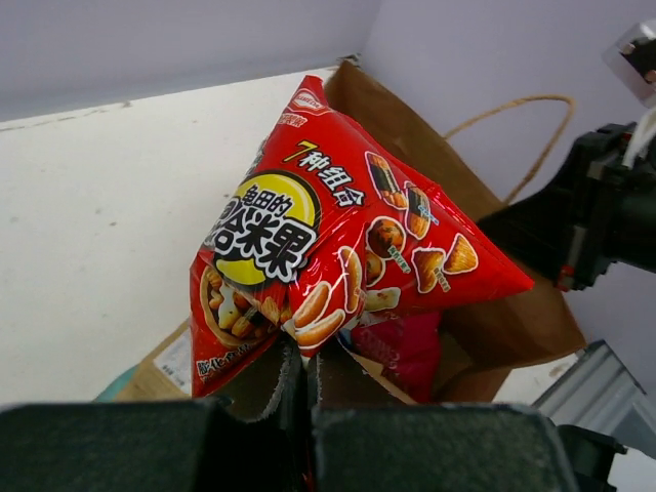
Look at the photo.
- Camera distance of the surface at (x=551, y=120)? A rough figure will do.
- Approximately 61 centimeters.
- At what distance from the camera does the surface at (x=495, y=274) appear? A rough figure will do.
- Approximately 12 centimeters.
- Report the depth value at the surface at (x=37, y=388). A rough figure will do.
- Approximately 41 centimeters.
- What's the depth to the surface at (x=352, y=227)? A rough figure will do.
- Approximately 11 centimeters.
